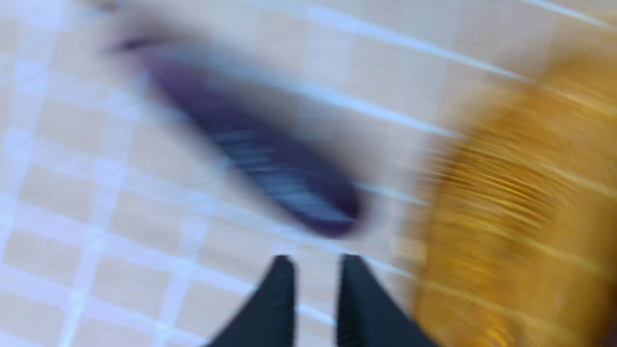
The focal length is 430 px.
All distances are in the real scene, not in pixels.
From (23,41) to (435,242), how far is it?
23.8 centimetres

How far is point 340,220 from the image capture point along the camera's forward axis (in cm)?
22.9

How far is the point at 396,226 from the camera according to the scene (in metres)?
0.234

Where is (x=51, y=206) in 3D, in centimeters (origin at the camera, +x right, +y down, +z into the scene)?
(-13.6, 1.4, 23.0)

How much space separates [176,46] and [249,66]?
39 mm

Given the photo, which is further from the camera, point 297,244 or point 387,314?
point 297,244

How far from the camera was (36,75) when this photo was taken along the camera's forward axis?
22.5 cm

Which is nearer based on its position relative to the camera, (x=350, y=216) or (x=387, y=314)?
(x=387, y=314)

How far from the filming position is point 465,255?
0.234 metres

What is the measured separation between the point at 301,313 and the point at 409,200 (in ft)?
0.278

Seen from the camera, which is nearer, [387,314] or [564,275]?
[387,314]

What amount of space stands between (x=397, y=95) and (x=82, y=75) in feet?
0.538

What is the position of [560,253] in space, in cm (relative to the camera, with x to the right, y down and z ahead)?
(13.0, 3.9, 22.7)

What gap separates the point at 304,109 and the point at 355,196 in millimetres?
54

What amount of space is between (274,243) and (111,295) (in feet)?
0.300

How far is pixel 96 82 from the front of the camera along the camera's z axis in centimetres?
22.6

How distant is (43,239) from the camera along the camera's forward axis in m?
0.231

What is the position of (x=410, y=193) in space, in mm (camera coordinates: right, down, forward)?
(53, 8, 233)

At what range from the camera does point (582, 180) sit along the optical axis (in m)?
0.228

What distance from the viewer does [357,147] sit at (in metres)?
0.231

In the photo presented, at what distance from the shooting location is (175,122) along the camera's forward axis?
0.747 ft
